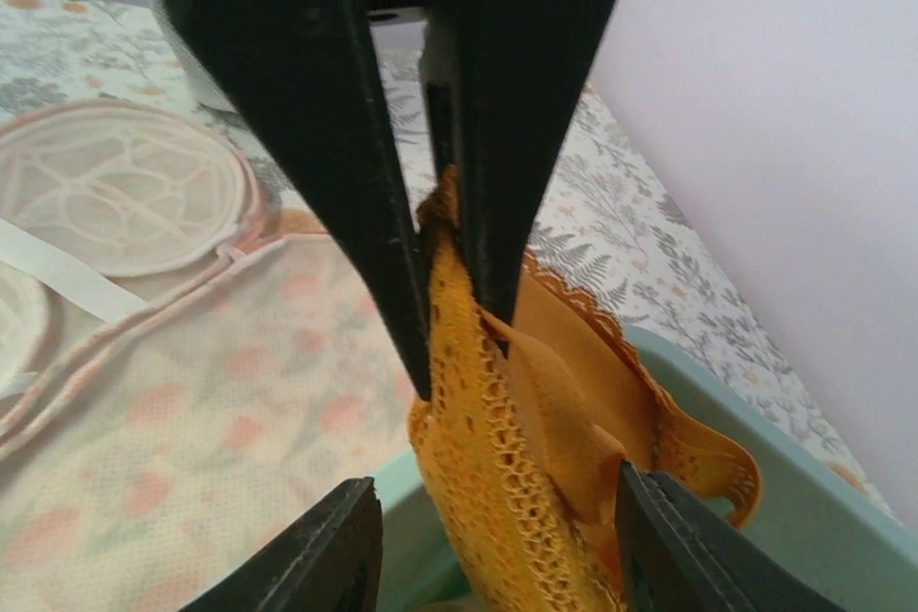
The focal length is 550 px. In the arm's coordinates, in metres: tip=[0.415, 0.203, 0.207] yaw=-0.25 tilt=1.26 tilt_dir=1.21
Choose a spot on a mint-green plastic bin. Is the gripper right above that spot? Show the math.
Mint-green plastic bin: at (840, 545)
Where the gripper would land: (510, 505)
Offset right in the picture ≈ 0.133 m
Offset up in the picture ≈ 0.033 m (measured in the arm's xy plane; from this camera angle, the point appears below the landing spot)
Picture right, in the arm's axes = (cos(yaw), sin(yaw)) = (cos(-0.25), sin(-0.25)) = (0.969, -0.247)
Picture up, in the arm's axes = (-sin(yaw), cos(yaw)) = (0.247, 0.969)
Move = offset right · picture right + offset up · picture up = 0.133 · (0.969, -0.247) + 0.033 · (0.247, 0.969) = (0.137, -0.001) m
Target = tip + move = (0.415, 0.203) + (0.137, -0.001) = (0.552, 0.202) m
Distance to move = √(0.137² + (-0.001)²) = 0.137 m
Lined up (within 0.02 m)? 0.137 ≥ 0.02, so no
